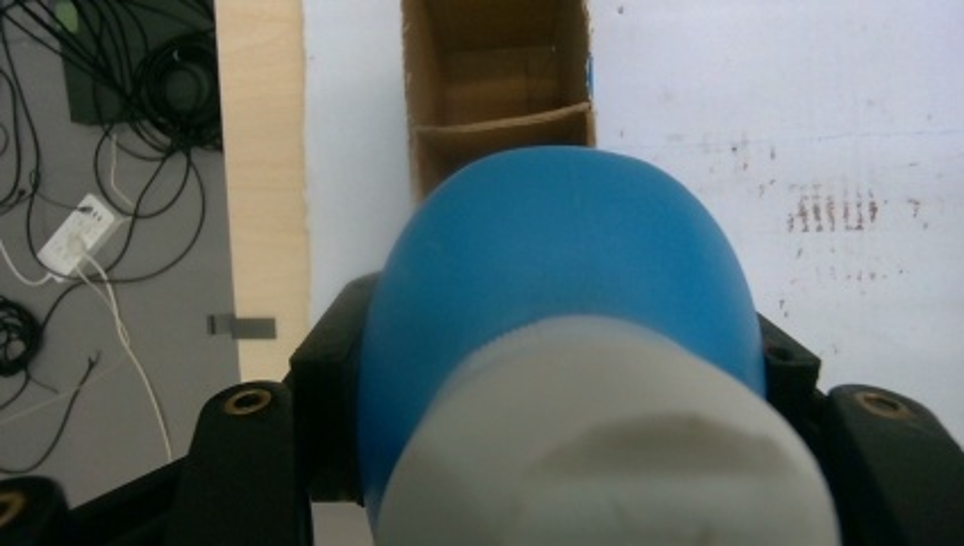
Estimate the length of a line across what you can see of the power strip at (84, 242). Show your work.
Actual size: about 10.4 cm
Opposite edges: (63, 224), (96, 252)
Apparent size = sqrt((96 - 63)^2 + (252 - 224)^2) = 43 px
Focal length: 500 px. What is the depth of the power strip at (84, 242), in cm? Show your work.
Distance from the camera = focal length * actual size / apparent size = 500 * 10.4 / 43 = 120.9 cm
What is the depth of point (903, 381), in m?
0.42
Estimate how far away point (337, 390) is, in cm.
8.5
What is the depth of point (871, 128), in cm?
40.4
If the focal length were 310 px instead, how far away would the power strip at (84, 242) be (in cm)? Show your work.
Distance from the camera = focal length * actual size / apparent size = 310 * 10.4 / 43 = 75.0 cm
